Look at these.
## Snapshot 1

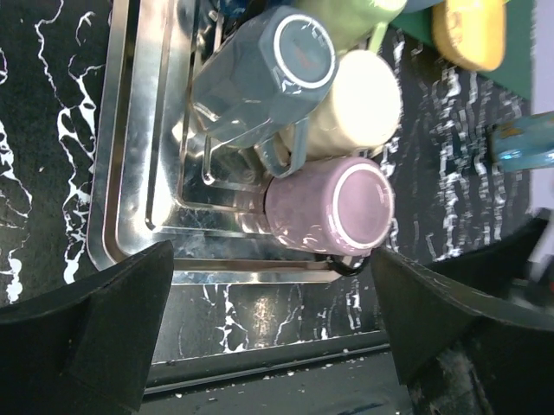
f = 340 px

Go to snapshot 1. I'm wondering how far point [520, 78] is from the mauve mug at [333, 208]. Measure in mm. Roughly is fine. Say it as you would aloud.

five hundred seventy-nine millimetres

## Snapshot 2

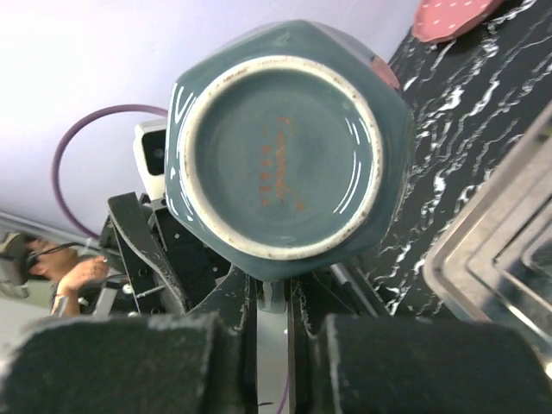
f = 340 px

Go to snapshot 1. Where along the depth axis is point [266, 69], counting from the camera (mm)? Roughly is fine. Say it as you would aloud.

two hundred three millimetres

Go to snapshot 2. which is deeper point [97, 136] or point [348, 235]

point [97, 136]

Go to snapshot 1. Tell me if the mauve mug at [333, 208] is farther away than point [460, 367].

yes

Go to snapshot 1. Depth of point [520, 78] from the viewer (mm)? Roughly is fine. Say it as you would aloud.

six hundred six millimetres

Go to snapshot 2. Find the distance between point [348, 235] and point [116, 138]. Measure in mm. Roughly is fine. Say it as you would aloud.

seven hundred five millimetres

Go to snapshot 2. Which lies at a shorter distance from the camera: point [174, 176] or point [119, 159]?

point [174, 176]

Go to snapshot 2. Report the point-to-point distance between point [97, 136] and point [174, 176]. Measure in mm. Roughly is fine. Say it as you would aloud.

six hundred ninety-two millimetres

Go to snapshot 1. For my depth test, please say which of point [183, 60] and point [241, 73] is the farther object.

point [183, 60]

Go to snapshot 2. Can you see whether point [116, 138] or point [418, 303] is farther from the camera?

point [116, 138]

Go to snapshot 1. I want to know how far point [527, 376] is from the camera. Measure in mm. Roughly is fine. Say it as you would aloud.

sixty millimetres

